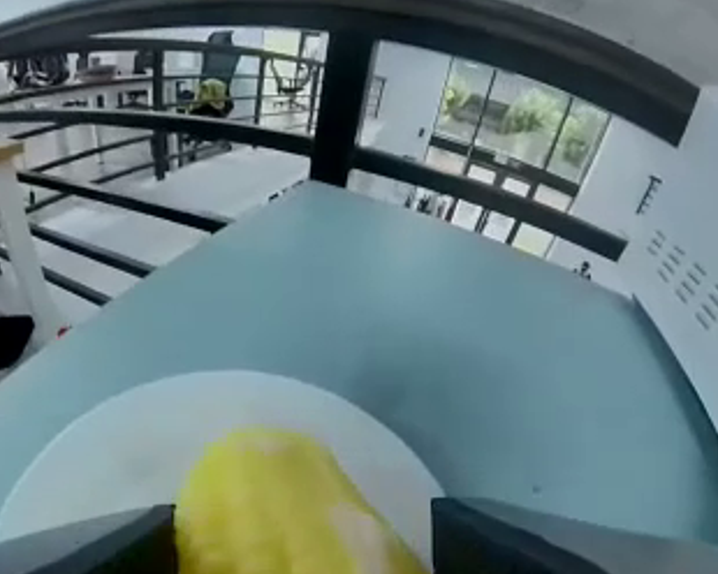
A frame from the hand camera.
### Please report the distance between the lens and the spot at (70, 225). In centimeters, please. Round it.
151 cm.

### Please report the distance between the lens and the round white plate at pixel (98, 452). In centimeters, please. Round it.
10 cm.

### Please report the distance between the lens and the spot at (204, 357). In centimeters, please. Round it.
16 cm.

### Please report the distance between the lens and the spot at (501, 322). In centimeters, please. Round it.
25 cm.

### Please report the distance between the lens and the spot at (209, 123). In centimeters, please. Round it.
52 cm.

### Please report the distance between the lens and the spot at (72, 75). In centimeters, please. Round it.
162 cm.

